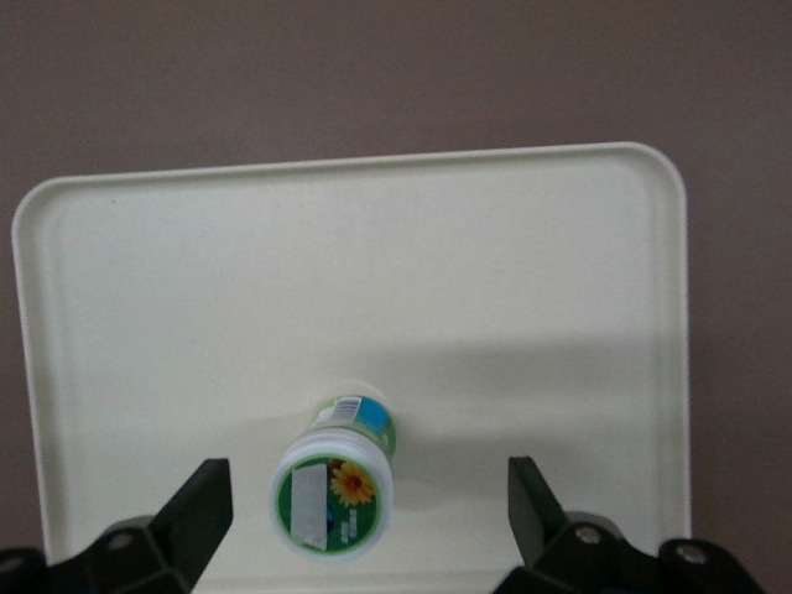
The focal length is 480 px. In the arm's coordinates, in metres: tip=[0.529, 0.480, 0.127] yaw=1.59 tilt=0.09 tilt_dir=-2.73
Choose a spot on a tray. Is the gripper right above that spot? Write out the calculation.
Tray: pixel (501, 290)
Spot straight below the gripper: (394, 377)
Gap right in the image ≈ 0.064 m
Gap up in the image ≈ 0.051 m
Image right, in the arm's axes = (cos(yaw), sin(yaw)) = (cos(1.59), sin(1.59)) = (-0.019, 1.000)
Image up, in the arm's axes = (-sin(yaw), cos(yaw)) = (-1.000, -0.019)
Move = gap right * image right + gap up * image up = 0.064 * (-0.019, 1.000) + 0.051 * (-1.000, -0.019) = (-0.052, 0.063) m
Target = tip + move = (0.529, 0.480) + (-0.052, 0.063) = (0.477, 0.543) m
Distance to move = sqrt((-0.052)^2 + 0.063^2) = 0.082 m
Lined up (within 0.02 m)? 0.082 >= 0.02, so no
